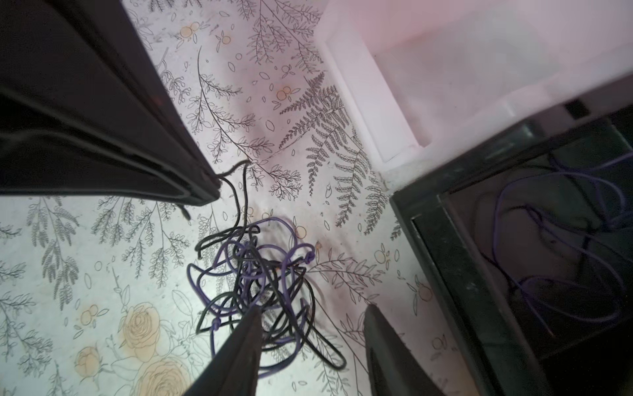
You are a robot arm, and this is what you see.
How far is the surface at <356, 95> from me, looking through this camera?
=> Approx. 13.9 cm.
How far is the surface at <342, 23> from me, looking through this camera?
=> Approx. 14.2 cm.
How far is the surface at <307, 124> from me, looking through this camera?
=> Approx. 17.6 cm.
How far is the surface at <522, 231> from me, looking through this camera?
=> Approx. 14.3 cm.
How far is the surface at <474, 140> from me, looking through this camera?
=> Approx. 9.1 cm.
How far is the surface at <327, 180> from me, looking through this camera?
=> Approx. 16.4 cm.
